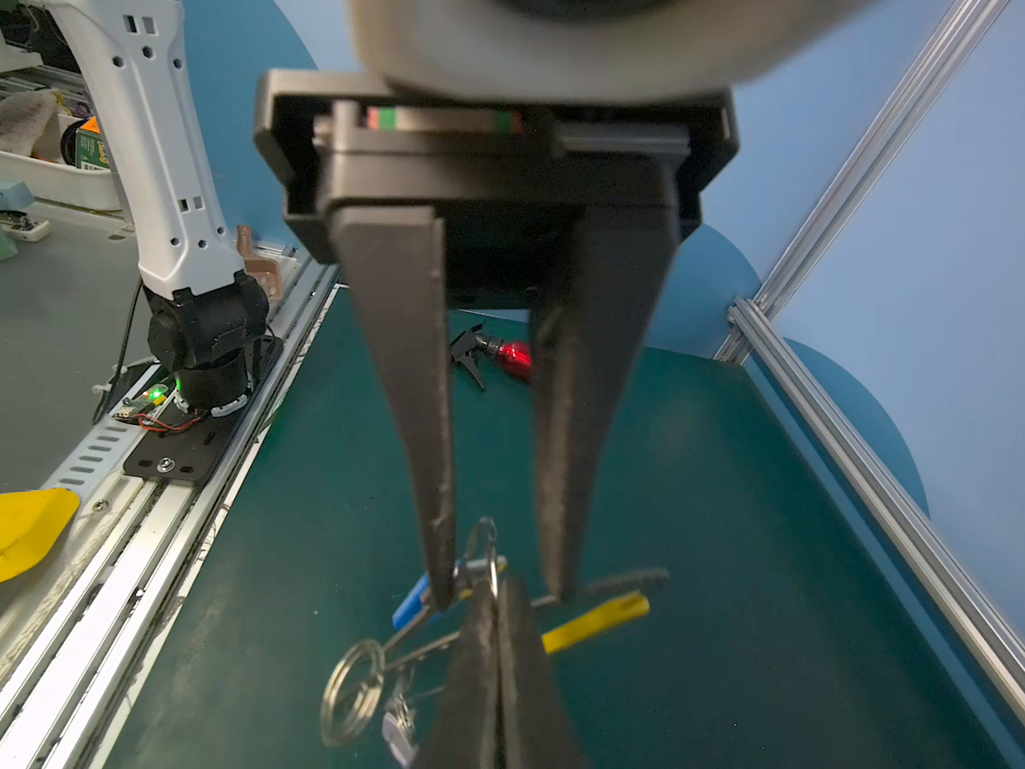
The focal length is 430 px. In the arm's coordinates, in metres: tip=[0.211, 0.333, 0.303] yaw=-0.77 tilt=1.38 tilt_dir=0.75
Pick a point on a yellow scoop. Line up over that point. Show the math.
Yellow scoop: pixel (5, 535)
Going straight down, the gripper lands at: (488, 606)
Offset right in the picture: about -0.293 m
Offset up in the picture: about 0.130 m
Picture right, in the arm's axes = (cos(yaw), sin(yaw)) = (cos(-0.77), sin(-0.77)) = (0.718, -0.696)
Picture up, in the arm's axes = (-sin(yaw), cos(yaw)) = (0.696, 0.718)
Move = offset right * picture right + offset up * picture up = -0.293 * (0.718, -0.696) + 0.130 * (0.696, 0.718) = (-0.120, 0.297) m
Goal = tip + move = (0.211, 0.333) + (-0.120, 0.297) = (0.091, 0.630) m
Distance to move = sqrt((-0.120)^2 + 0.297^2) = 0.320 m
Already lined up (within 0.02 m)? 0.320 >= 0.02, so no
